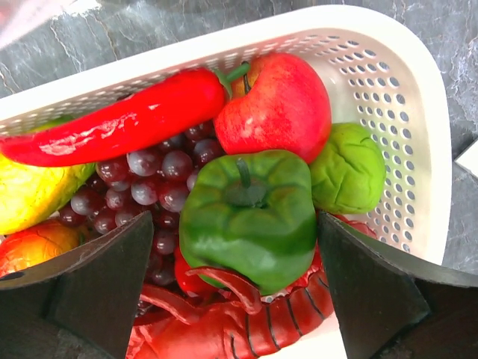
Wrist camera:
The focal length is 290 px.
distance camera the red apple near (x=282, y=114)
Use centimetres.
Close to 16.7 cm.
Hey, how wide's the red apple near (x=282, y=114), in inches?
Around 2.5 in across.
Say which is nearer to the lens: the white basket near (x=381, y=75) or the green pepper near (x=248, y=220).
The nearer one is the green pepper.
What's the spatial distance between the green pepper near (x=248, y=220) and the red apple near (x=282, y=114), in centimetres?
It comes to 6.7 cm.
